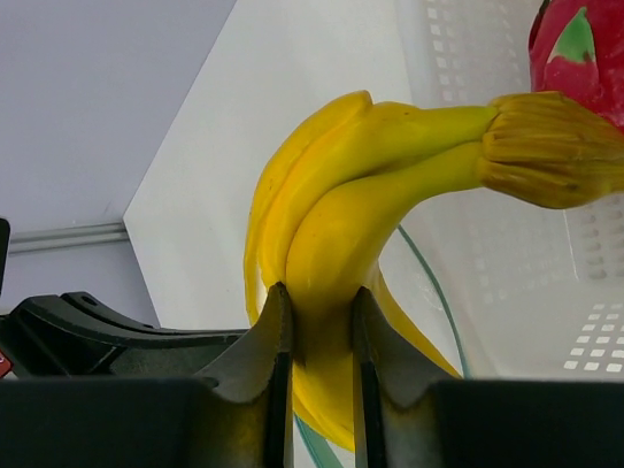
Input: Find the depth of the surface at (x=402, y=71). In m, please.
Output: about 0.39m
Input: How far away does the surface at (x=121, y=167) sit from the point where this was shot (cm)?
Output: about 75cm
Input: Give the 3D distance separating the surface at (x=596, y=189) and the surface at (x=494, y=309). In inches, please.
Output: about 6in
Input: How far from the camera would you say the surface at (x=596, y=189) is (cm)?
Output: about 11cm
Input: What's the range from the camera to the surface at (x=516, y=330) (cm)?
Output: about 27cm
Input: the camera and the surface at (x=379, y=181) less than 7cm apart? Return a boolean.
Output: false
